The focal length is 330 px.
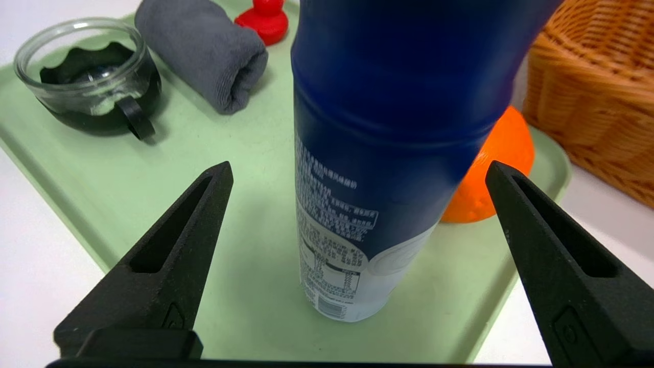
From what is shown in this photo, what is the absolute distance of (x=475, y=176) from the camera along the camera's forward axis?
162 mm

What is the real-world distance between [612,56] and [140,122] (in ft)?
1.30

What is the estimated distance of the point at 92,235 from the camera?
19.8 cm

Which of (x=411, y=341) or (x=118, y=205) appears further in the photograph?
(x=118, y=205)

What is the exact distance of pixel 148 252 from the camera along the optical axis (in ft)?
0.26

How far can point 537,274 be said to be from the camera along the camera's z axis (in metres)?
0.09

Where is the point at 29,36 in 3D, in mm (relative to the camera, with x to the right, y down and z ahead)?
(-277, -139, 304)

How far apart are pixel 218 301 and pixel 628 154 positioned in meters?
0.27

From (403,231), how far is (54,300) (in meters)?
0.20

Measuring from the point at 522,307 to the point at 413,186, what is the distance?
165 mm

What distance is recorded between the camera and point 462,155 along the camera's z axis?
66 millimetres

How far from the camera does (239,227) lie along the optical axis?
0.21 m

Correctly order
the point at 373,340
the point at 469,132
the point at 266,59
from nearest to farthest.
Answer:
1. the point at 469,132
2. the point at 373,340
3. the point at 266,59

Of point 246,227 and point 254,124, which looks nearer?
point 246,227

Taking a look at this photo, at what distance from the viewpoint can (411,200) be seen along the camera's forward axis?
7.4cm

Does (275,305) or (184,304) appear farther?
(275,305)

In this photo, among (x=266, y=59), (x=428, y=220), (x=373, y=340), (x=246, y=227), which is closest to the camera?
(x=428, y=220)

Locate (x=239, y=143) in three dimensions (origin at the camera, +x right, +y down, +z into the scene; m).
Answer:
(-0.066, -0.031, 0.243)

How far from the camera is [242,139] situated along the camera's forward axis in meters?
0.24

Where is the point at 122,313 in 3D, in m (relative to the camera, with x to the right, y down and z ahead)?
(-0.040, 0.024, 0.063)

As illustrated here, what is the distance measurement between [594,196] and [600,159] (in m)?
0.03

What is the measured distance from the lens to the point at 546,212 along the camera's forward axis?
9.3 cm

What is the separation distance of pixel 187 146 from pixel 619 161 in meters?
0.30
